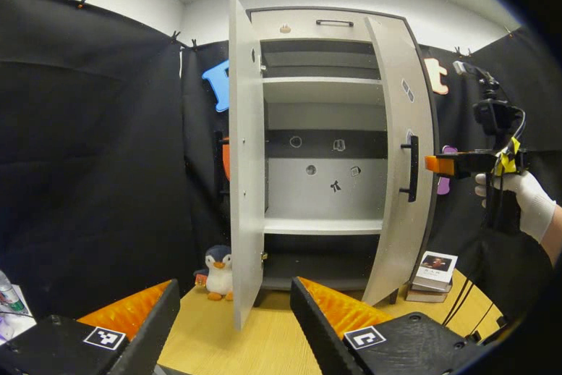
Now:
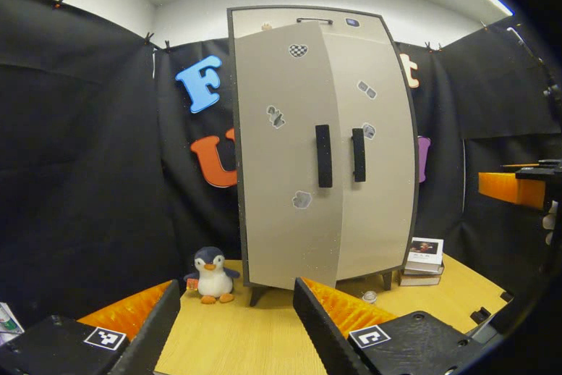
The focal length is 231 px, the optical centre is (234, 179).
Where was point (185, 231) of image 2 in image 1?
[203, 227]
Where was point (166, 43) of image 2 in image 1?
[193, 42]
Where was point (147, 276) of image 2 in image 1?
[161, 268]
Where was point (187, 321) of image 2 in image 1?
[190, 317]
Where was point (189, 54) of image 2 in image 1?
[216, 53]
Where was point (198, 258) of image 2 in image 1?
[209, 255]
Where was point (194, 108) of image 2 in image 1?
[219, 107]
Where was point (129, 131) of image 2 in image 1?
[153, 128]
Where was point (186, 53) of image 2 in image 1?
[212, 52]
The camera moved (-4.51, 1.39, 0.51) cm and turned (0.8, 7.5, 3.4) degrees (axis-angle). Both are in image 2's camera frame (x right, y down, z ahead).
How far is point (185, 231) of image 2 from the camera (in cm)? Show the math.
Match in image 1: (203, 227)
Lens distortion: too large to triangulate
Depth ≈ 121.2 cm
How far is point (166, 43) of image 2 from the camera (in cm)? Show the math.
Match in image 1: (193, 42)
Lens distortion: too large to triangulate
Depth ≈ 115.8 cm
